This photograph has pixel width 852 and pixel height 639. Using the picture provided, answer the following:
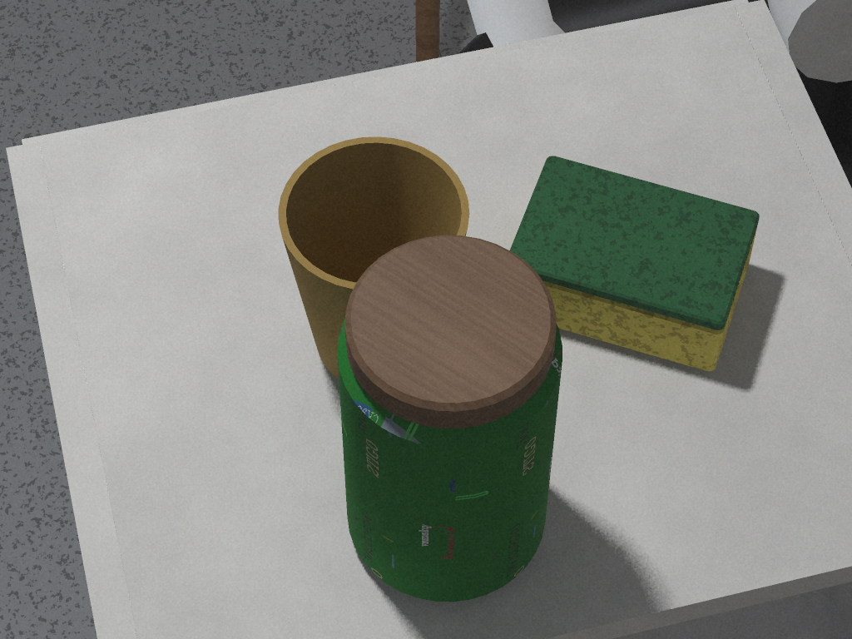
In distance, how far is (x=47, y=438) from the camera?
2.335m

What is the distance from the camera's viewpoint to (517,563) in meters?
0.786

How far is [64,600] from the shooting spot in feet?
7.297

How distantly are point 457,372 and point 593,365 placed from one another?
0.590 feet

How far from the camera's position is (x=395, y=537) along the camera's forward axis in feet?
2.482

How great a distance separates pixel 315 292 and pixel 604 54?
23.0 centimetres

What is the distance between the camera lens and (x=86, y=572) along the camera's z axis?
2.631ft

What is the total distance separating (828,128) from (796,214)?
399 mm

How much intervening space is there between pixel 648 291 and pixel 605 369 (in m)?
0.043

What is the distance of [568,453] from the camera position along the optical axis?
83.2 cm

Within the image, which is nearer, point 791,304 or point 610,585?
point 610,585

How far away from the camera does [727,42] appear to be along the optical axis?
95.2 centimetres

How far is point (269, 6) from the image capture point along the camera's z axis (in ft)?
8.832

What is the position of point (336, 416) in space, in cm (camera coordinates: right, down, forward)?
(-3.6, 3.9, 84.1)

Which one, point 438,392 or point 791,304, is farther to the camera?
point 791,304

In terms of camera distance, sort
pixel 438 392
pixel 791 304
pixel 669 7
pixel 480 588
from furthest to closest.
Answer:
pixel 669 7
pixel 791 304
pixel 480 588
pixel 438 392

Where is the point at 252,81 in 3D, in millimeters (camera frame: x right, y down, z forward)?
(-218, -298, 2622)

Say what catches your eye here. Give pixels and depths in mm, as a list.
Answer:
- jar (448, 415): 682 mm
